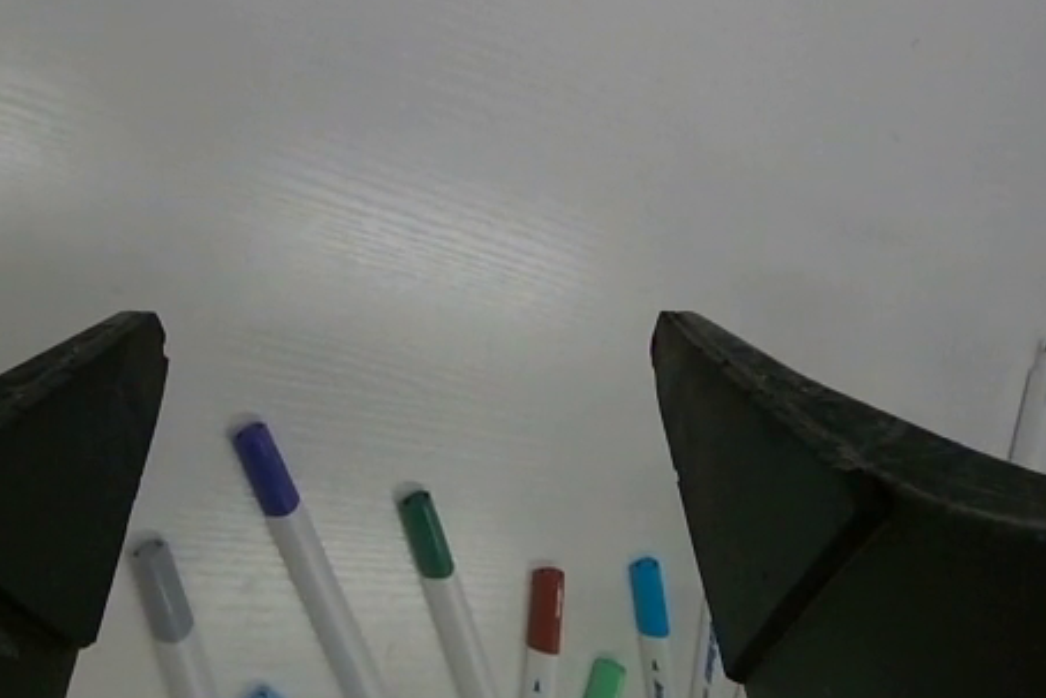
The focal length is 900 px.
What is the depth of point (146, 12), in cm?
28.4
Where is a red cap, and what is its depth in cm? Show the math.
Location: (544, 602)
Edges: (542, 650), (549, 567)
Span in pixels = sqrt((549 - 542)^2 + (650 - 567)^2) = 83 px
Actual span: about 3.2 cm
Depth = focal length * actual span / span in pixels = 900 * 3.2 / 83 = 34.7 cm
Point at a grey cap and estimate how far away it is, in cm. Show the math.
Location: (162, 590)
Edges: (146, 539), (177, 640)
Span in pixels = sqrt((177 - 146)^2 + (640 - 539)^2) = 106 px
Actual span: about 3.4 cm
Depth = focal length * actual span / span in pixels = 900 * 3.4 / 106 = 28.9 cm
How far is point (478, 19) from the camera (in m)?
0.337
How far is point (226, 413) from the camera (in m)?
0.297
